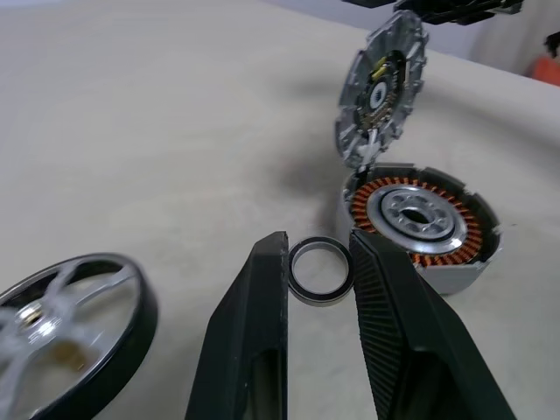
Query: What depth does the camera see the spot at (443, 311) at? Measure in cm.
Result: 6.5
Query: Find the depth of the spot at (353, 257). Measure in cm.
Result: 9.3
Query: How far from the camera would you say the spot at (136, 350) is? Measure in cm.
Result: 14.1
